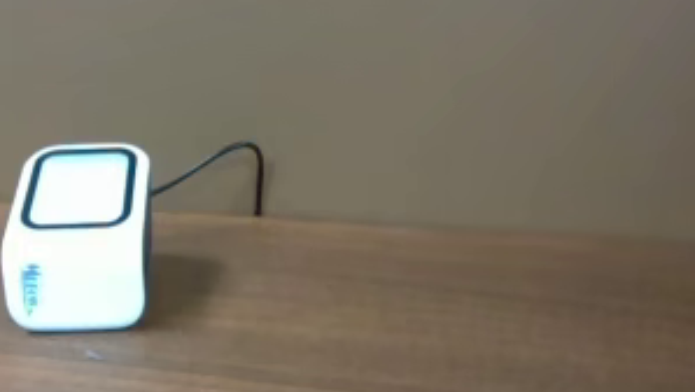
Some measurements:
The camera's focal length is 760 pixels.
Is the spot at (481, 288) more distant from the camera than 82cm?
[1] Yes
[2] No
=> 2
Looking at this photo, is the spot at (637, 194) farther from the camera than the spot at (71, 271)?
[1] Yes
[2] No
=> 1
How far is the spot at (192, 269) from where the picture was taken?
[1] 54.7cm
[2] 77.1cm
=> 1
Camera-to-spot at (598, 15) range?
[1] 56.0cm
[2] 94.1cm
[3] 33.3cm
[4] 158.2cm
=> 1
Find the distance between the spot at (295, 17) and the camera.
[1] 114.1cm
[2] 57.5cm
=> 2
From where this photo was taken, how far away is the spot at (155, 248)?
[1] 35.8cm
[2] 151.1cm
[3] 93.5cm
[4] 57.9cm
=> 4
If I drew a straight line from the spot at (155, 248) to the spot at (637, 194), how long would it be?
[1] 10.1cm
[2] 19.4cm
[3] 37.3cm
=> 3
